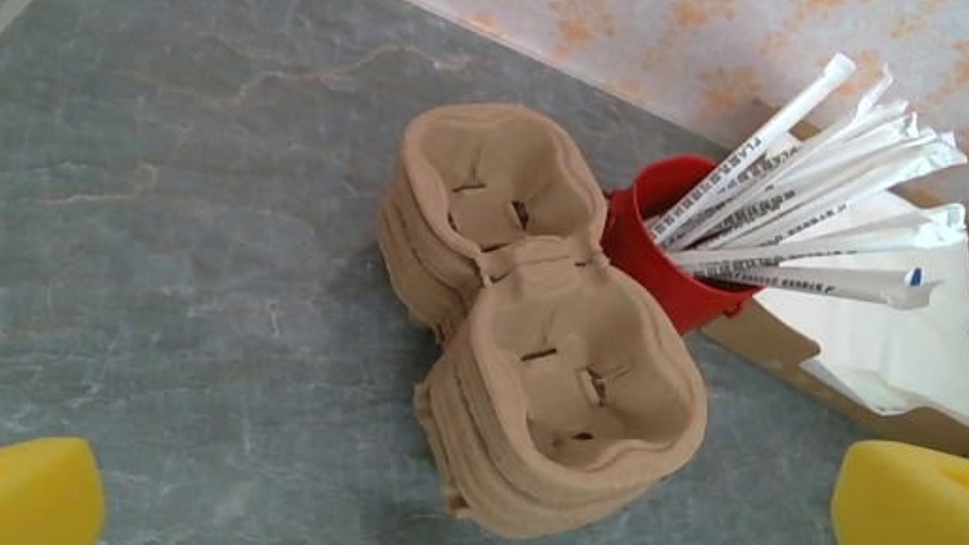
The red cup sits 0.346 m from the gripper's fingertips.
